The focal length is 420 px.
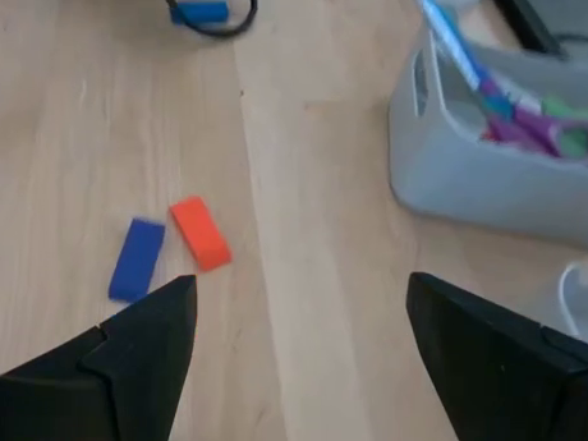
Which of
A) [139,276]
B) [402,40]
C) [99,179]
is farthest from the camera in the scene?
[402,40]

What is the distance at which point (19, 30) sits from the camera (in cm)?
29.7

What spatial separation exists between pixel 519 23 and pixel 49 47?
0.445 meters

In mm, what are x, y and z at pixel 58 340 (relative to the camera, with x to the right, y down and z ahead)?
(-122, 62, 204)

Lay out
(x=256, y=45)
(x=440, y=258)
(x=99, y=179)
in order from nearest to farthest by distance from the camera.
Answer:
(x=99, y=179) → (x=440, y=258) → (x=256, y=45)

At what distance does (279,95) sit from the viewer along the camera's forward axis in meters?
0.325

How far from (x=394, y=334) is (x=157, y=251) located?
0.148 metres

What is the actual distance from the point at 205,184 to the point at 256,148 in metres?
0.048

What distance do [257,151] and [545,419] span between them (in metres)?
0.251

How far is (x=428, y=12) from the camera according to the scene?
26.6 centimetres

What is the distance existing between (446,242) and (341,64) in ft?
0.578

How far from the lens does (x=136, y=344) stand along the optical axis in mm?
66

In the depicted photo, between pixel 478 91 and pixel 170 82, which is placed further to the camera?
pixel 170 82

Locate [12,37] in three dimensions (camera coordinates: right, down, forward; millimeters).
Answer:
(-212, -138, 292)

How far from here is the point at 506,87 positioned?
0.970ft

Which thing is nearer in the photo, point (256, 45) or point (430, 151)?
point (430, 151)

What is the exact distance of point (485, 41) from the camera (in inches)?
16.86

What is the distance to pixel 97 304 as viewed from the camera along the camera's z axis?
0.712 feet

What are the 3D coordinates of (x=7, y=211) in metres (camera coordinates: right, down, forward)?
(-0.169, -0.005, 0.229)

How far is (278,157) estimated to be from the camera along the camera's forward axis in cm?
29.5

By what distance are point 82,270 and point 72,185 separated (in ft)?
0.189

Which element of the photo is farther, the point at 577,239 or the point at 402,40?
the point at 402,40

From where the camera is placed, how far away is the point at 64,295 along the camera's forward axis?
21.5 centimetres
